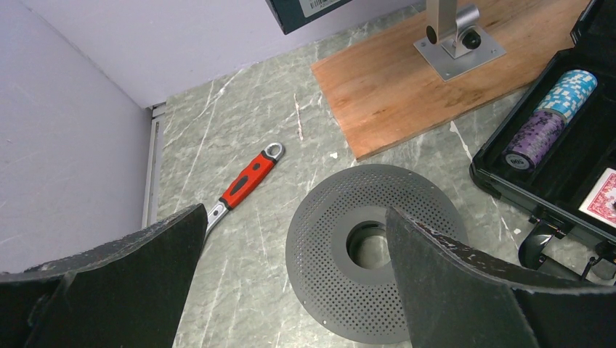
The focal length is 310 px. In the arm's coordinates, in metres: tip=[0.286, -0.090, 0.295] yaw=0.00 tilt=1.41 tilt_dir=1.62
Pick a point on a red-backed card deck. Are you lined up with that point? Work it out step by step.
Red-backed card deck: pixel (597, 206)
Where the gripper would land, going straight down: (355, 290)
Offset right in the picture ≈ 0.262 m
Offset up in the picture ≈ 0.081 m
Picture right, in the arm's axes = (cos(yaw), sin(yaw)) = (cos(0.00), sin(0.00)) = (1.000, 0.000)
Picture up, in the arm's axes = (-sin(yaw), cos(yaw)) = (0.000, 1.000)
Move = offset right × picture right + offset up × picture up = 0.262 × (1.000, 0.000) + 0.081 × (0.000, 1.000) = (0.262, 0.081) m
Goal = tip + move = (0.286, -0.090) + (0.262, 0.081) = (0.548, -0.009) m
Length of the move = √(0.262² + 0.081²) = 0.274 m
Lined up (within 0.02 m)? 0.274 ≥ 0.02, so no
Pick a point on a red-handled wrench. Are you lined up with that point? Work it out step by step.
Red-handled wrench: pixel (250, 177)
Where the gripper would land, going straight down: (355, 290)
Offset right in the picture ≈ -0.160 m
Offset up in the picture ≈ 0.185 m
Picture right, in the arm's axes = (cos(yaw), sin(yaw)) = (cos(0.00), sin(0.00)) = (1.000, 0.000)
Picture up, in the arm's axes = (-sin(yaw), cos(yaw)) = (0.000, 1.000)
Move = offset right × picture right + offset up × picture up = -0.160 × (1.000, 0.000) + 0.185 × (0.000, 1.000) = (-0.160, 0.185) m
Goal = tip + move = (0.286, -0.090) + (-0.160, 0.185) = (0.126, 0.095) m
Length of the move = √((-0.160)² + 0.185²) = 0.245 m
Lined up (within 0.02 m)? 0.245 ≥ 0.02, so no
